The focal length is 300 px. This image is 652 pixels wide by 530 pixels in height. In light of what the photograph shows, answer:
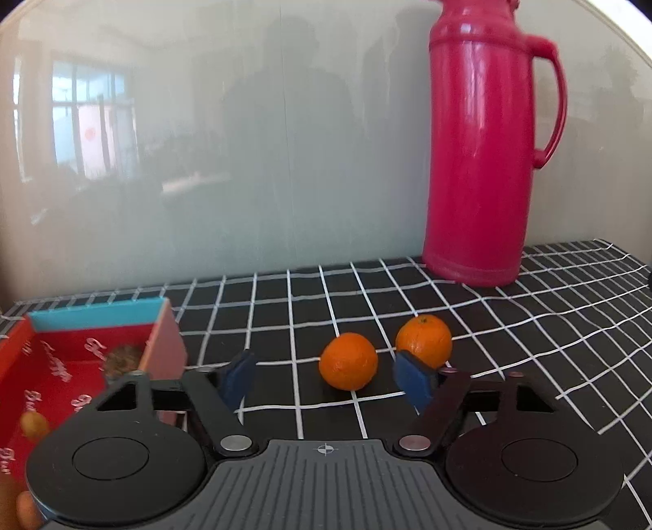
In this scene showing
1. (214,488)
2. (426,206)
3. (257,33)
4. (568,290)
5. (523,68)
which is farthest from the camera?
(426,206)

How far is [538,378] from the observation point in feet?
0.612

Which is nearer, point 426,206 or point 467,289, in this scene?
point 467,289

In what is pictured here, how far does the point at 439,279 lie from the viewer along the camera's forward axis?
0.335 metres

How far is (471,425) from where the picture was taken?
157 millimetres

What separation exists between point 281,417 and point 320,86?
348 mm

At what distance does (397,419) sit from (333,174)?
11.49 inches

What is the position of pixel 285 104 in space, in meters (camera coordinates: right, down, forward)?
(-0.048, -0.212, 0.317)

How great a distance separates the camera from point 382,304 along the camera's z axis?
0.972 feet

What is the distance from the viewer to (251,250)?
0.391 meters

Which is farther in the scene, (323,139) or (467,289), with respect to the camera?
(323,139)

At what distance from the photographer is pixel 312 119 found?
1.081 ft

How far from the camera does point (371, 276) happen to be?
348 mm

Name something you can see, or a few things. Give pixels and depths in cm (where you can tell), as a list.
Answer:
- brownish round fruit (123, 361): 18.2 cm
- red box (61, 367)
- black-and-white checked tablecloth (530, 326): 24.3 cm
- glossy wall panel (245, 163): 34.2 cm

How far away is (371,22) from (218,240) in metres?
0.352

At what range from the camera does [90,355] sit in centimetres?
20.9

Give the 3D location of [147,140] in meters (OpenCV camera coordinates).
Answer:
(-0.225, -0.179, 0.307)

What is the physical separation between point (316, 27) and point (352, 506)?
0.419 m
